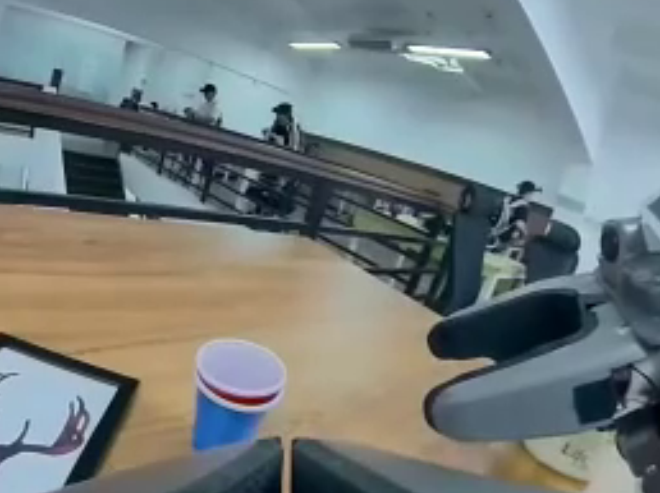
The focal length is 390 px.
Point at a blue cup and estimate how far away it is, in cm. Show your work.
Location: (236, 392)
Opposite edges: (195, 395), (282, 395)
Size in pixels = 282 − 195 = 87 px
Actual size ≈ 6.7 cm
Distance from the camera = focal length × actual size / size in pixels = 390 × 6.7 / 87 = 30.0 cm
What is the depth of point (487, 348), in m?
0.23
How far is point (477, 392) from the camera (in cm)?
15.0
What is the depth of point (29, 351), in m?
0.33
